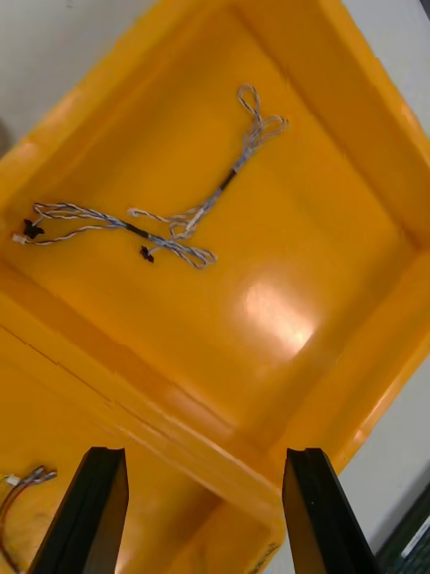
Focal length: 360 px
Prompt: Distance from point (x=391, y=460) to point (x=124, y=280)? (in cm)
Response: 38.0

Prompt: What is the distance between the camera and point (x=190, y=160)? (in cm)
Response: 28.6

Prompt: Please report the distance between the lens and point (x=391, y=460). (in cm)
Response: 41.7

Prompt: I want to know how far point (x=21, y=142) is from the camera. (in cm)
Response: 19.3

